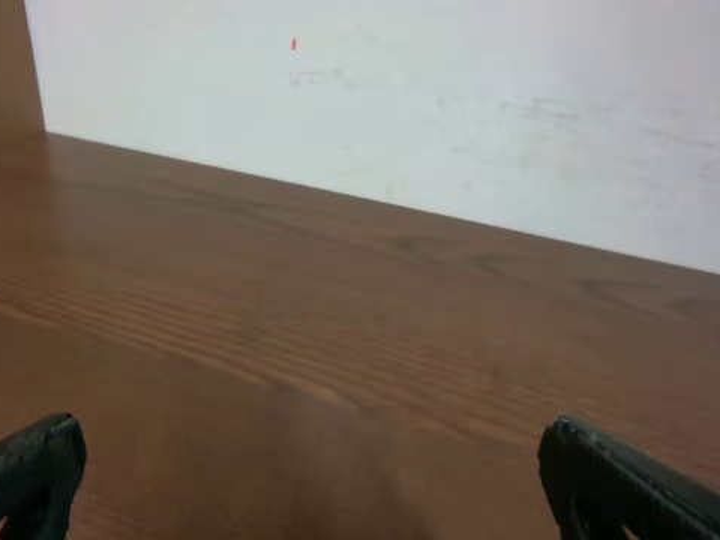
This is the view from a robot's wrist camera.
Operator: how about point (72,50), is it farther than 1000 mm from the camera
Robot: No
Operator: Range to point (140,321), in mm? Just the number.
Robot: 360
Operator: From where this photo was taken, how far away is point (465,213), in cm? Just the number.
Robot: 61.8
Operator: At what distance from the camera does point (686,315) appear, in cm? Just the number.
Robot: 50.8
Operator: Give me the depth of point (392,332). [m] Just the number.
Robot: 0.403
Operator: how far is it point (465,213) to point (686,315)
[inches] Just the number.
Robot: 9.8
